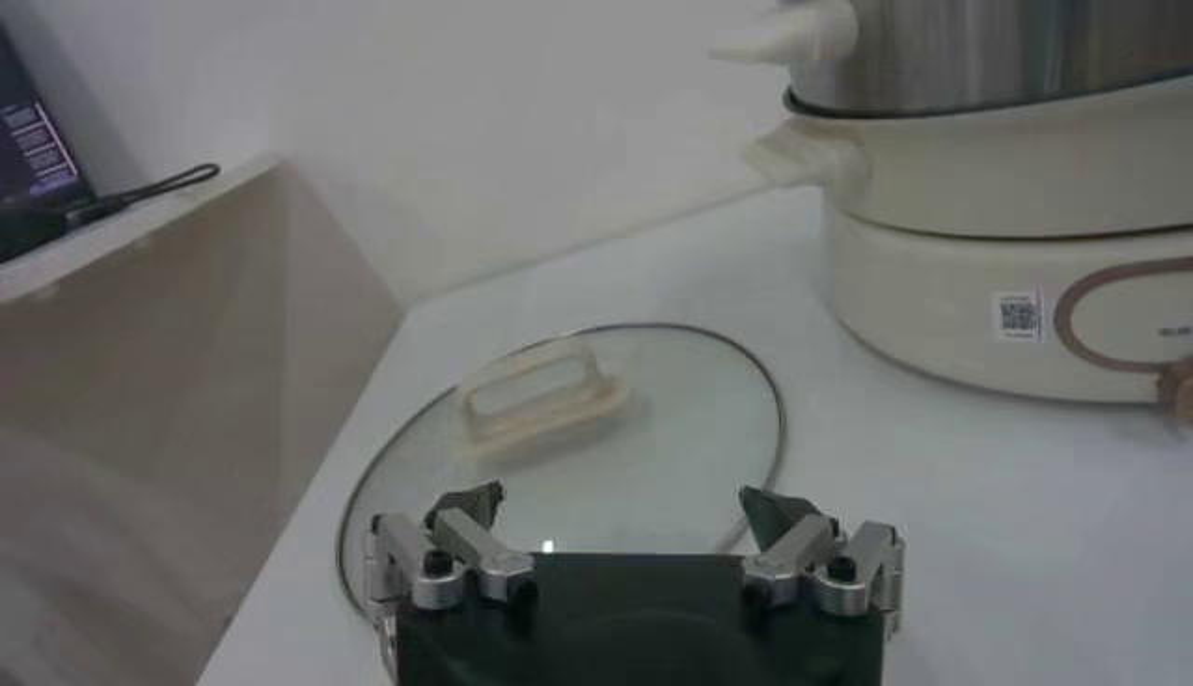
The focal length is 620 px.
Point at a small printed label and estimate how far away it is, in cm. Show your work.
Pixel: (1016, 306)
Edges: (1017, 293), (1017, 340)
Apparent size = 340 - 293 = 47 px
Physical size ≈ 2.2 cm
Depth = focal length × physical size / apparent size = 620 × 2.2 / 47 = 29.0 cm
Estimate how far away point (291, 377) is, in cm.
76.5
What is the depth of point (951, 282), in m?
0.29
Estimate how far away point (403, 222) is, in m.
0.67
